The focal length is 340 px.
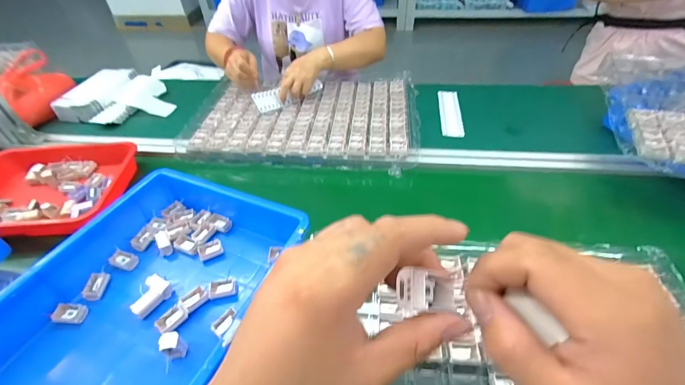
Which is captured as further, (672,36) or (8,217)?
(672,36)

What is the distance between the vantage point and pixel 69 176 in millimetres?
663

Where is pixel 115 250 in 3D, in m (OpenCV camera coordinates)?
(-0.341, 0.087, 0.504)

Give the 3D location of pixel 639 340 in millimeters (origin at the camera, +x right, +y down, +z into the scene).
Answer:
(116, 57, 131)

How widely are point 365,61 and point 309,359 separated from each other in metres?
0.850

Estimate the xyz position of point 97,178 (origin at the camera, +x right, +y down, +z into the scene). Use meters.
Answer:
(-0.484, -0.028, 0.664)

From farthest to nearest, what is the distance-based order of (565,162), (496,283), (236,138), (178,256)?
(236,138) > (565,162) > (178,256) > (496,283)

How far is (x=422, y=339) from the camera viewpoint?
0.164m

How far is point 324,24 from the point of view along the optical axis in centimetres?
89.9

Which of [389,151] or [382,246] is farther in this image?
[389,151]

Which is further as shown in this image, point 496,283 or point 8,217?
point 8,217

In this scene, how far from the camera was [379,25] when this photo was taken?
0.858 metres

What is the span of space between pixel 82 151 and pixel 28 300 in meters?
0.394

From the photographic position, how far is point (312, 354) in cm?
14.3

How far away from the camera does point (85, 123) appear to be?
824 mm

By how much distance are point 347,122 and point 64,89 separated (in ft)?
2.358

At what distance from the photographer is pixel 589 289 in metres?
0.141

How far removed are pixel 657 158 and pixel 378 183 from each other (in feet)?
1.447

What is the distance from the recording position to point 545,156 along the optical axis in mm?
596

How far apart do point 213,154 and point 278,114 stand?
0.580 feet

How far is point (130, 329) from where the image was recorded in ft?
1.412

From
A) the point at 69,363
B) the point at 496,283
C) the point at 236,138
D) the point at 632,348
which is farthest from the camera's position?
the point at 236,138

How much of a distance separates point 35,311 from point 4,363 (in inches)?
2.34
